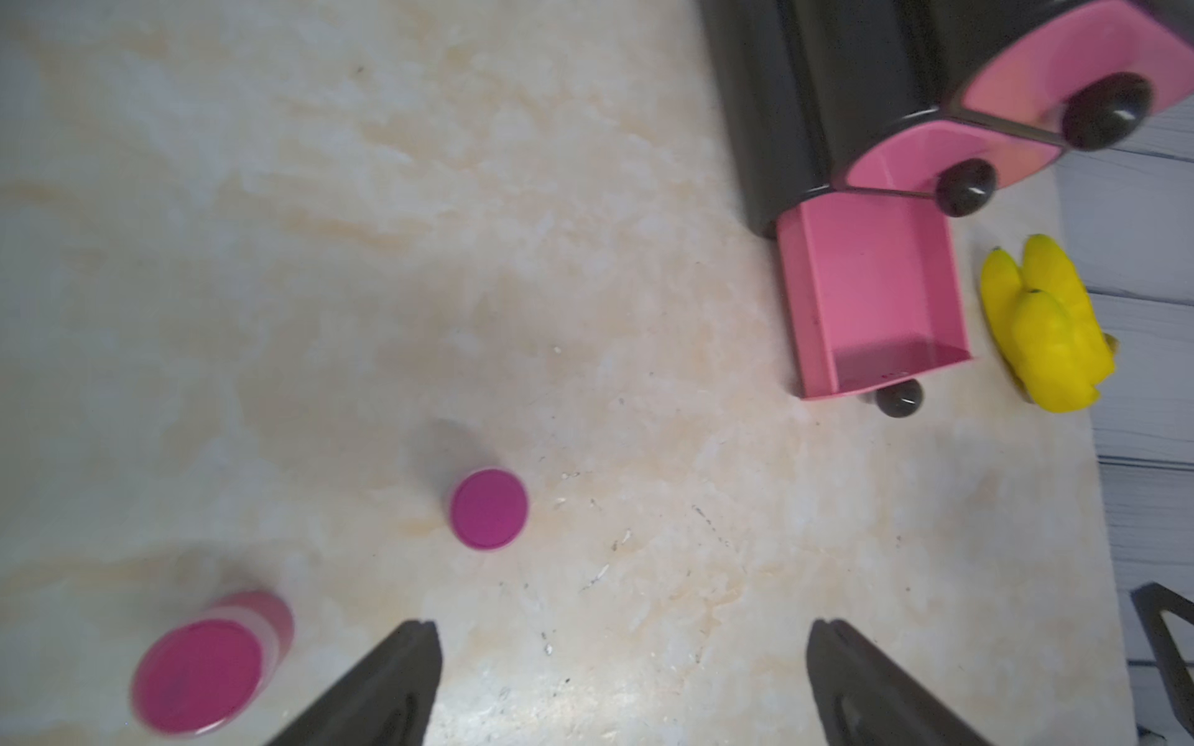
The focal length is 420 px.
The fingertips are 116 millimetres off the table.
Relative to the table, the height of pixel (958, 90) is 129 millimetres.
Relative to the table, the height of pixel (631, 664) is 0 millimetres.
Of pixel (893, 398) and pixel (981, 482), pixel (893, 398) is higher.
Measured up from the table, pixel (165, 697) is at 32 millimetres.
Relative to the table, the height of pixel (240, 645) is 30 millimetres.
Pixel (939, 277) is 28 millimetres above the table.
